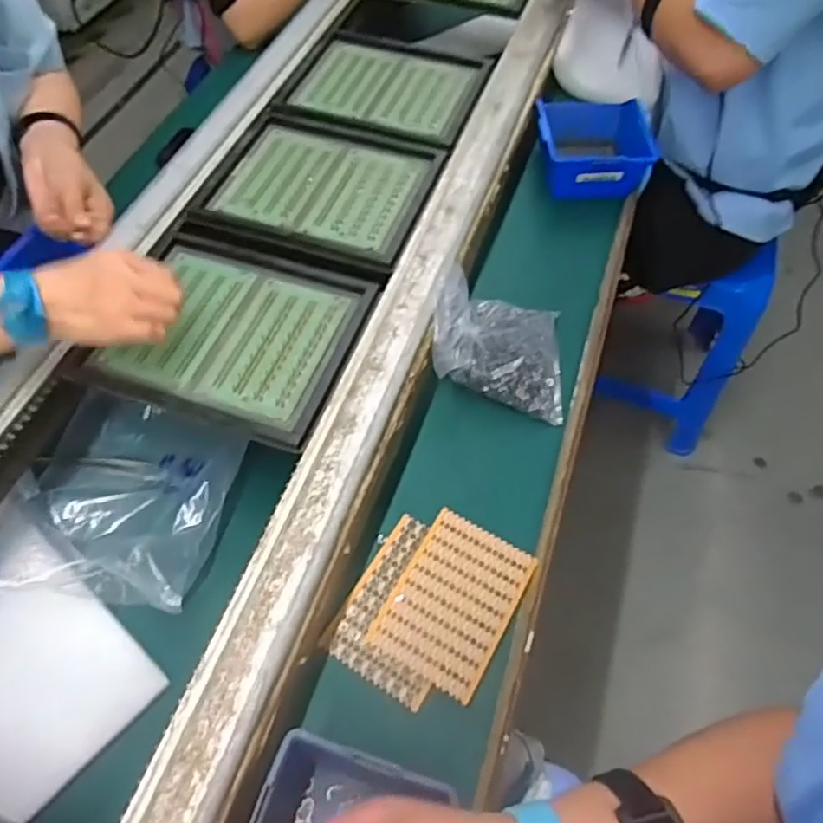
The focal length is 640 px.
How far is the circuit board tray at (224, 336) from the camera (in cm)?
57.2
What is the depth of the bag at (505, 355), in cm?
59.3
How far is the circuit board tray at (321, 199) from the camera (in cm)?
67.1
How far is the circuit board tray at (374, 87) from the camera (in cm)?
76.7
